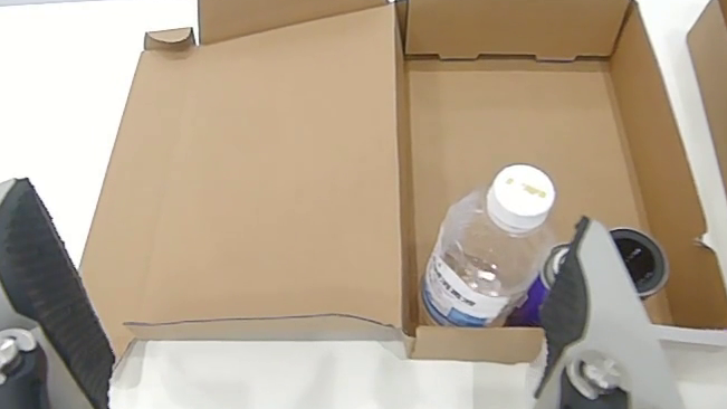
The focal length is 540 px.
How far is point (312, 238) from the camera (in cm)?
40.2
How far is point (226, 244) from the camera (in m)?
0.424
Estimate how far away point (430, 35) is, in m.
0.517
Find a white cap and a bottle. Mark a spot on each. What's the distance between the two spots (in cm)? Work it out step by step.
White cap: at (523, 191), depth: about 26.4 cm
Bottle: at (493, 245), depth: about 28.7 cm
Gap across the image: about 2.9 cm
Depth gap = 28.7 - 26.4 = 2.3 cm
Distance = sqrt(gap across the image^2 + depth gap^2) = sqrt(2.9^2 + 2.3^2) = 3.7 cm
